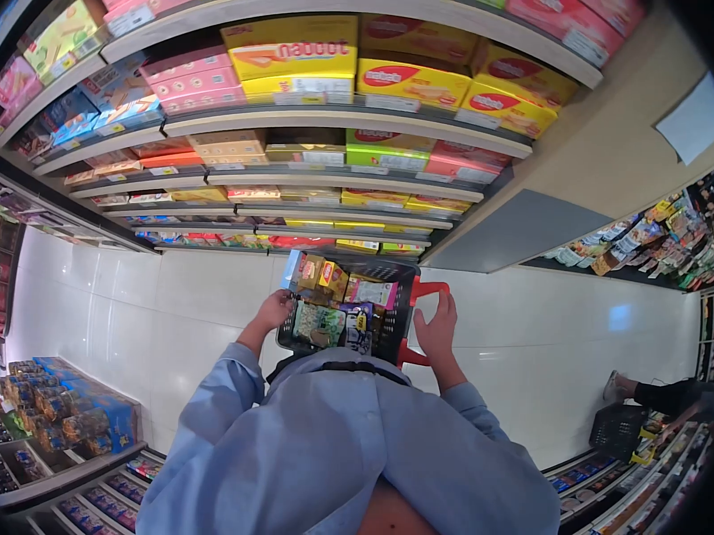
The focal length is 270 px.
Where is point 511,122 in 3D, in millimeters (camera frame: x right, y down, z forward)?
(310, -282, 417)

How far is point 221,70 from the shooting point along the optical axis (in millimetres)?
332

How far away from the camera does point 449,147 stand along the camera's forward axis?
58.4 centimetres

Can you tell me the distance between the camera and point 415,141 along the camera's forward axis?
0.572 metres

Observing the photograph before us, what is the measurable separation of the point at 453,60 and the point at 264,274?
1289 millimetres

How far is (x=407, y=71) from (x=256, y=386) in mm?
620

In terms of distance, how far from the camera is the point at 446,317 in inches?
22.31

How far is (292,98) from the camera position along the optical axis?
41.4 centimetres

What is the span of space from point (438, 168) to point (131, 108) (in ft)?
2.563

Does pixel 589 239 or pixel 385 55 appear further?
pixel 589 239

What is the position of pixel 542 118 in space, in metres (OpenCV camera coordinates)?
(0.378, -0.293, 0.391)

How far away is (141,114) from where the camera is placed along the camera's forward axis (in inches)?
15.29

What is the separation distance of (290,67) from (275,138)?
290 millimetres

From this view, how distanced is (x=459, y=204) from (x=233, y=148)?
0.687m

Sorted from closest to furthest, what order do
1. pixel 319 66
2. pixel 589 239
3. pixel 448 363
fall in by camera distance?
pixel 319 66 < pixel 448 363 < pixel 589 239

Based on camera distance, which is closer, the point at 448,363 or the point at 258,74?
the point at 258,74

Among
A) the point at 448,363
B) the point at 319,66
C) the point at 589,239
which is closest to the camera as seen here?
the point at 319,66

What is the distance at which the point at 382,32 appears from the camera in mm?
318

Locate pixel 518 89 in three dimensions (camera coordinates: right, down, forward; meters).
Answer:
(0.294, -0.312, 0.344)

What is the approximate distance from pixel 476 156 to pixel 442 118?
0.204 metres

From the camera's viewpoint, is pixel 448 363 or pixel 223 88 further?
pixel 448 363

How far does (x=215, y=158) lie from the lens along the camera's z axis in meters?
0.623

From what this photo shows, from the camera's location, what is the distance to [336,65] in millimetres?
352
